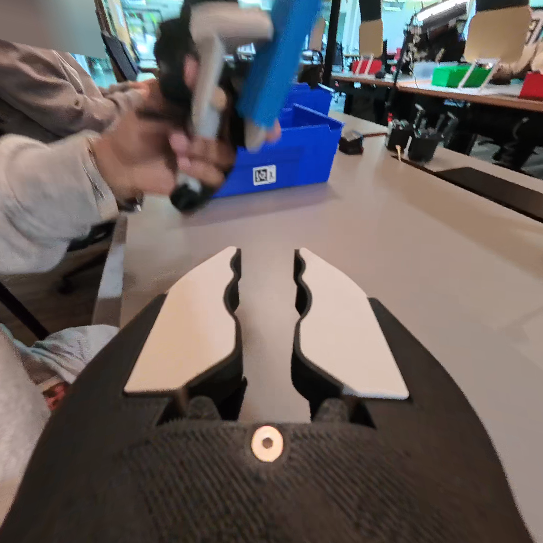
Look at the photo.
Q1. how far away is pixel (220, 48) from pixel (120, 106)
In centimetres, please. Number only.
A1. 89.2

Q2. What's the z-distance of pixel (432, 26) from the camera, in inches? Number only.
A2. 63.1

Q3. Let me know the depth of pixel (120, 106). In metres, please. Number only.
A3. 0.803

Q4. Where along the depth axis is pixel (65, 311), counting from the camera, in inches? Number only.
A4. 45.1

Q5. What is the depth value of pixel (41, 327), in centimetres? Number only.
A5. 73.1

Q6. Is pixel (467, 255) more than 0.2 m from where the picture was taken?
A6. yep

